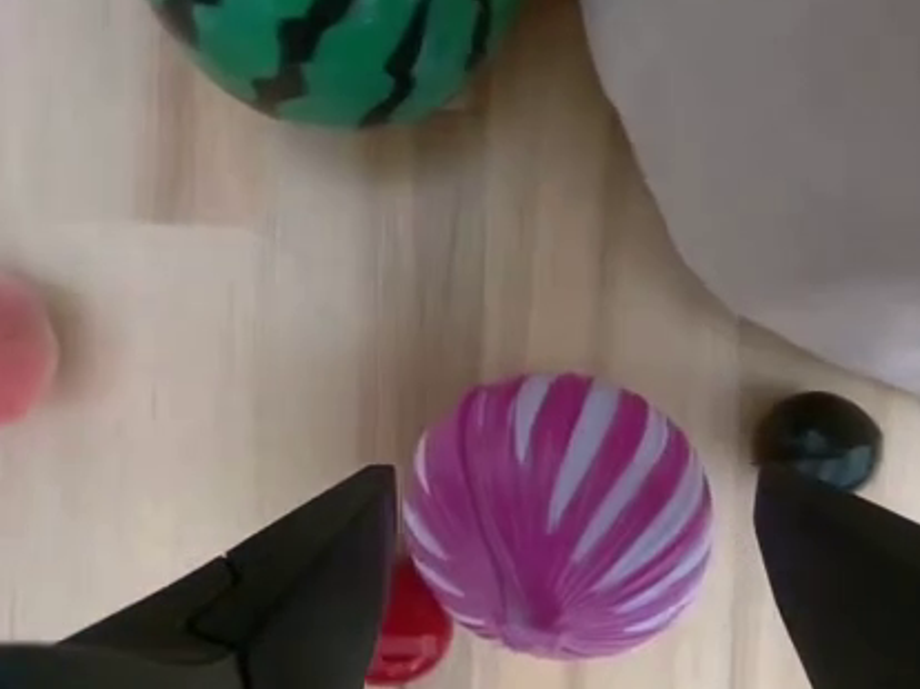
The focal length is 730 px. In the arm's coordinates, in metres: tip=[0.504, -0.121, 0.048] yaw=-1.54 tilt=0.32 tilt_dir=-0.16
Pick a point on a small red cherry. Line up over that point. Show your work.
Small red cherry: at (414, 643)
Spot straight below the gripper: (588, 486)
Offset right in the picture ≈ -0.030 m
Offset up in the picture ≈ -0.036 m
Picture right, in the arm's axes = (cos(yaw), sin(yaw)) = (cos(-1.54), sin(-1.54)) = (0.031, -1.000)
Picture up, in the arm's axes = (-sin(yaw), cos(yaw)) = (1.000, 0.031)
Move = offset right × picture right + offset up × picture up = -0.030 × (0.031, -1.000) + (-0.036) × (1.000, 0.031) = (-0.037, 0.029) m
Goal = tip + move = (0.504, -0.121) + (-0.037, 0.029) = (0.467, -0.092) m
Distance to move = √((-0.037)² + 0.029²) = 0.047 m
Lined up before the move (within 0.02 m)? 0.047 ≥ 0.02, so no
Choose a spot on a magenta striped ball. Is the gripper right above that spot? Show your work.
Magenta striped ball: at (561, 498)
Spot straight below the gripper: (588, 486)
Offset right in the picture ≈ -0.004 m
Offset up in the picture ≈ -0.002 m
Picture right, in the arm's axes = (cos(yaw), sin(yaw)) = (cos(-1.54), sin(-1.54)) = (0.031, -1.000)
Picture up, in the arm's axes = (-sin(yaw), cos(yaw)) = (1.000, 0.031)
Move = offset right × picture right + offset up × picture up = -0.004 × (0.031, -1.000) + (-0.002) × (1.000, 0.031) = (-0.002, 0.004) m
Goal = tip + move = (0.504, -0.121) + (-0.002, 0.004) = (0.502, -0.117) m
Distance to move = √((-0.002)² + 0.004²) = 0.004 m
Lined up (within 0.02 m)? 0.004 < 0.02, so yes
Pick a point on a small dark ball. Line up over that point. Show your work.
Small dark ball: at (818, 438)
Spot straight below the gripper: (588, 486)
Offset right in the picture ≈ 0.051 m
Offset up in the picture ≈ 0.002 m
Picture right, in the arm's axes = (cos(yaw), sin(yaw)) = (cos(-1.54), sin(-1.54)) = (0.031, -1.000)
Picture up, in the arm's axes = (-sin(yaw), cos(yaw)) = (1.000, 0.031)
Move = offset right × picture right + offset up × picture up = 0.051 × (0.031, -1.000) + 0.002 × (1.000, 0.031) = (0.004, -0.051) m
Goal = tip + move = (0.504, -0.121) + (0.004, -0.051) = (0.508, -0.172) m
Distance to move = √(0.004² + (-0.051)²) = 0.051 m
Lined up before the move (within 0.02 m)? 0.051 ≥ 0.02, so no
